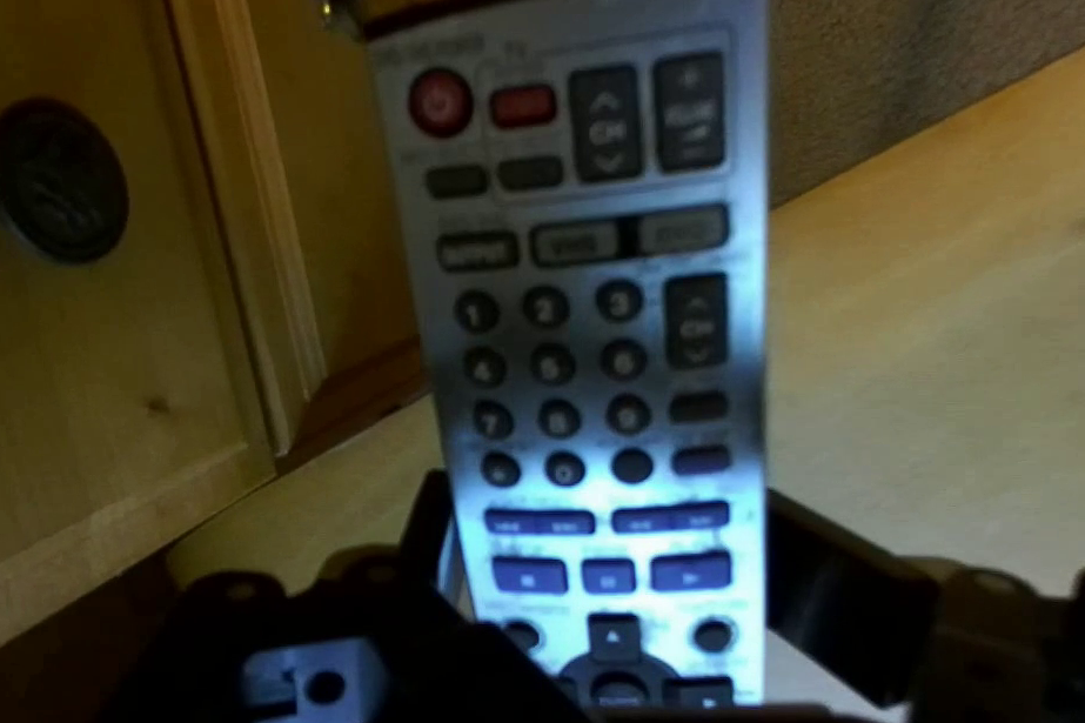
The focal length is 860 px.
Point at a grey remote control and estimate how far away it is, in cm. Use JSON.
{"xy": [596, 352], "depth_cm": 12.4}
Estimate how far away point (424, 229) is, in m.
0.122
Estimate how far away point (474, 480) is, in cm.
13.8
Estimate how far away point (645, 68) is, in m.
0.107
